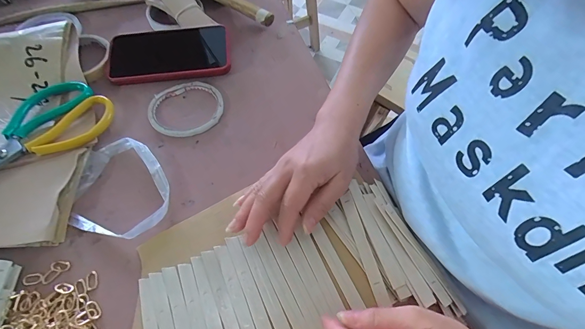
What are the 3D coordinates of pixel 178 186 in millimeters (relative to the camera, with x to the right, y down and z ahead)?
(-127, 25, 346)

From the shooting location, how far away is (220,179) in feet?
1.164

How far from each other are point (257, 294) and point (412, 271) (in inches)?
5.79

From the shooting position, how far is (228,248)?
1.020 feet

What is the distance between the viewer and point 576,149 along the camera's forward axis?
0.560ft

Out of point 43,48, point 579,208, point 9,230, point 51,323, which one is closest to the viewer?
point 579,208

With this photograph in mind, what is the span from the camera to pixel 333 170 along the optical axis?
292 millimetres

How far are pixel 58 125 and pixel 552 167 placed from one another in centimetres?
46.7

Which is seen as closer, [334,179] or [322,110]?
[334,179]

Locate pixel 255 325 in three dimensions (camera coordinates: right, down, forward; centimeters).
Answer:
(-3.3, 14.5, 28.0)

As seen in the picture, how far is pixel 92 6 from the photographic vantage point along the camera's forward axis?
49.6 cm

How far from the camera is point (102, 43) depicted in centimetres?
45.1

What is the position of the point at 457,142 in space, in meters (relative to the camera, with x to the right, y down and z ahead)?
(0.120, -0.016, 0.226)

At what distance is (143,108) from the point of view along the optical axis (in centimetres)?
40.4

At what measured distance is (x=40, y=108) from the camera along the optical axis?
1.279 ft

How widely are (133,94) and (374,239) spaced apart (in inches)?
14.05

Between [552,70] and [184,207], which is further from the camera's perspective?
[184,207]

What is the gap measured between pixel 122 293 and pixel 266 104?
0.871ft

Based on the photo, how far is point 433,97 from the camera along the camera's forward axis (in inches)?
9.42

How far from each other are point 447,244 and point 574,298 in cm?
9.9

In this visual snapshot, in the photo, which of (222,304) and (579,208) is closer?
(579,208)

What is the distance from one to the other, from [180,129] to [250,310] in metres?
0.227

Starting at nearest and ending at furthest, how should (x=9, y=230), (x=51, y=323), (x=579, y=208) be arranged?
1. (x=579, y=208)
2. (x=51, y=323)
3. (x=9, y=230)
